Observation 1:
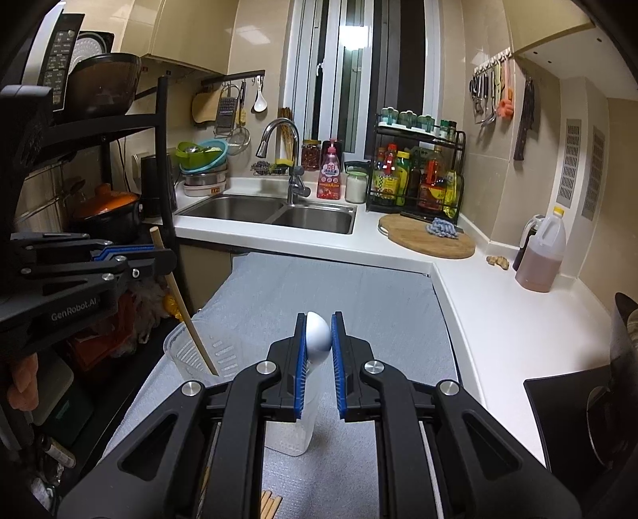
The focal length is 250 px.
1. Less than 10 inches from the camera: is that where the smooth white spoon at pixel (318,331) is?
Yes.
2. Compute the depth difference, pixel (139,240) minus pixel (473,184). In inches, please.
-7.1 inches.
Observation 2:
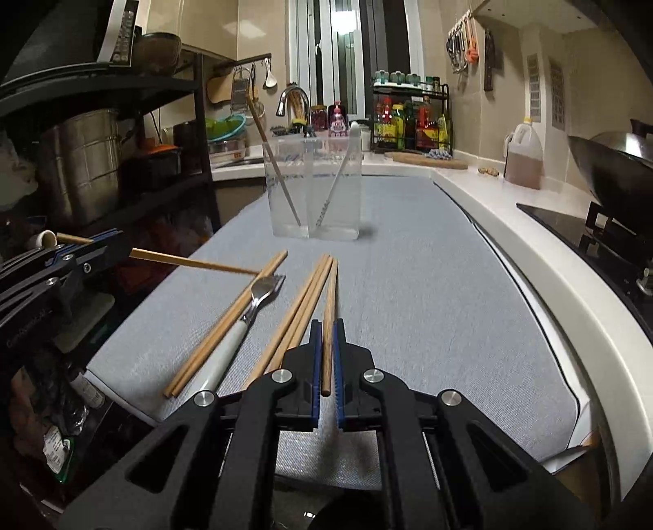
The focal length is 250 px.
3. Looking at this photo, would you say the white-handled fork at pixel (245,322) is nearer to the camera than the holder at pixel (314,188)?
Yes.
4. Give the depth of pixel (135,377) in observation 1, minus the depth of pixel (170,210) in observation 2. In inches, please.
-12.7 inches.
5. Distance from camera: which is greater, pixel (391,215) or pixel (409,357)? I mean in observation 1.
Pixel (391,215).
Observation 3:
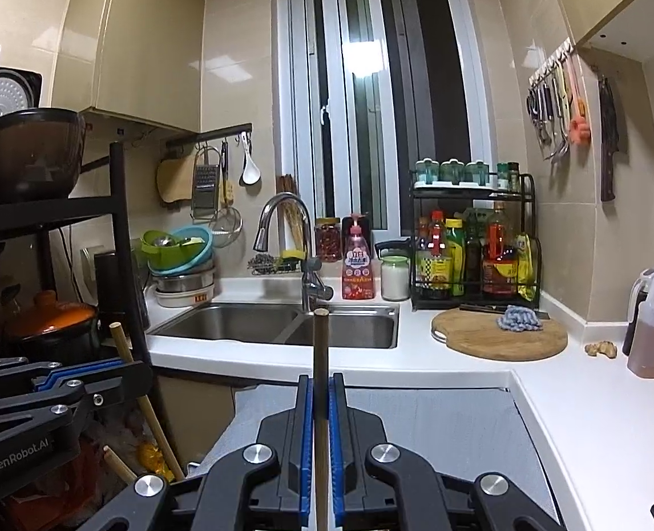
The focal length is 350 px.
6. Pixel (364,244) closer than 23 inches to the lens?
No.
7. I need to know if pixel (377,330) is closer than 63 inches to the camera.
Yes.
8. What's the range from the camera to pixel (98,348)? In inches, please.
25.7 inches.
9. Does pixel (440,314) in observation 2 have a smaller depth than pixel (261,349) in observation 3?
Yes.
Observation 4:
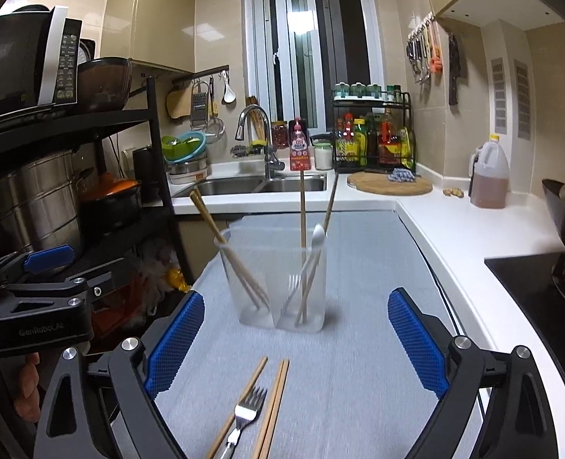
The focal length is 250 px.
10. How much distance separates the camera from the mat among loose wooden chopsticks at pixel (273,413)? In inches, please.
9.1 inches.
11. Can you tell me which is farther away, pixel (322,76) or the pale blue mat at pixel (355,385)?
Pixel (322,76).
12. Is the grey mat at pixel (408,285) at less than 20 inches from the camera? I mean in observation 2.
Yes.
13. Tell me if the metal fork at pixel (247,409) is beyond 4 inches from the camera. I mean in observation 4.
Yes.
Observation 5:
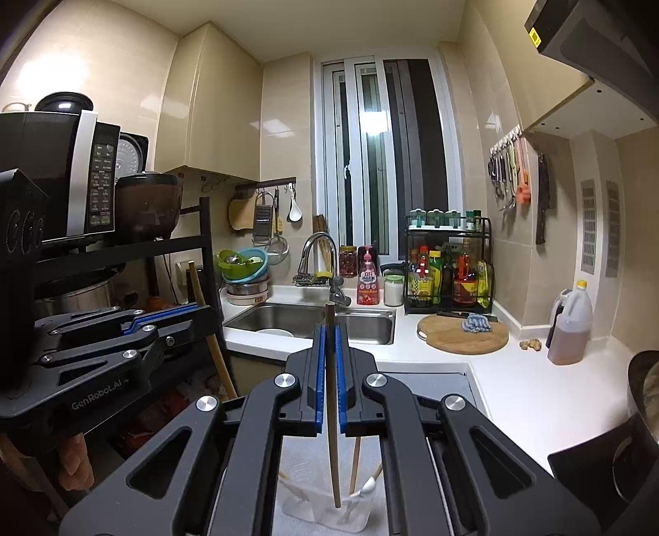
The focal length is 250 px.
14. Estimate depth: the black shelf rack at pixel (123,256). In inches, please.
17.2 inches.
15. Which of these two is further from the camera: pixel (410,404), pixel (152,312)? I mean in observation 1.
Pixel (152,312).
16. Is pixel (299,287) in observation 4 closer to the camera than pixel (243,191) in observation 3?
Yes.
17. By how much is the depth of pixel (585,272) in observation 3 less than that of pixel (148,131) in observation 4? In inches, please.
19.5 inches.
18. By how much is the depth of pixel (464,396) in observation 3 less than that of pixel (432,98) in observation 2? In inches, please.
15.9 inches.
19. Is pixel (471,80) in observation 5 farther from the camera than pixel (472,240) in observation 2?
Yes.
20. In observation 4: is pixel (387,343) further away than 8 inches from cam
Yes.
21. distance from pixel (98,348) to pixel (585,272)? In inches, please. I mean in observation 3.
44.6 inches.
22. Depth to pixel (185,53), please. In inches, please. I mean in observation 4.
41.1 inches.
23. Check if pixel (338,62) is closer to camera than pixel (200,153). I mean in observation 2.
No.
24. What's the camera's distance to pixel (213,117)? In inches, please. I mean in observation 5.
34.7 inches.
